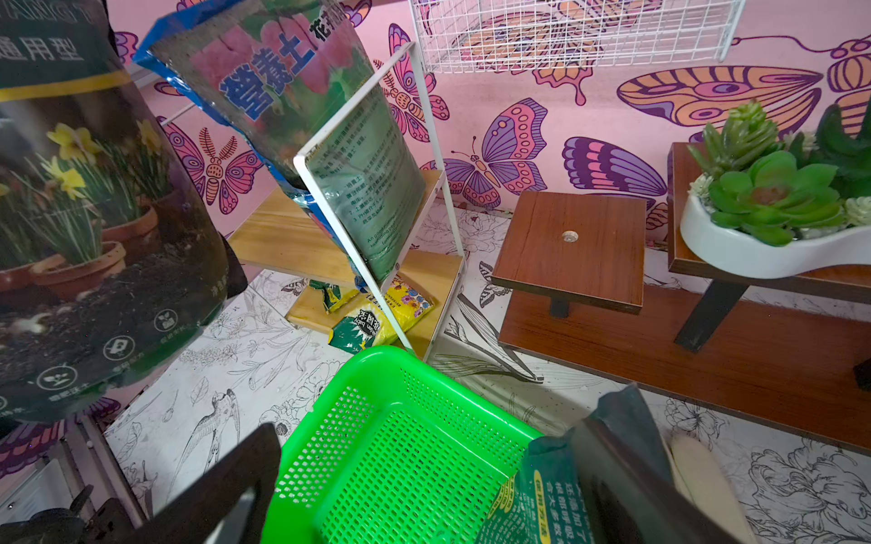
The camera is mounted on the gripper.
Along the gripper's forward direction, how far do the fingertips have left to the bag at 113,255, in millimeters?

117 mm

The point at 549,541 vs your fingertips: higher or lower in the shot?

lower

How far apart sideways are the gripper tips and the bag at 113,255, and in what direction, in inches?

8.2 in left

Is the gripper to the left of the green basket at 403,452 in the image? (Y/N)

N

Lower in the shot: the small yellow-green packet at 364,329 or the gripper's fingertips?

the gripper's fingertips

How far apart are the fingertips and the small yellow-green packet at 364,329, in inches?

15.6 in

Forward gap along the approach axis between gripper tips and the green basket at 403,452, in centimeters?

20.3 cm

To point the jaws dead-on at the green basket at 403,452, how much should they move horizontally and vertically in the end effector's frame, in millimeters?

35 mm left / 307 mm down

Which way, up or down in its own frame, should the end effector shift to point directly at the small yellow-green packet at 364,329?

down

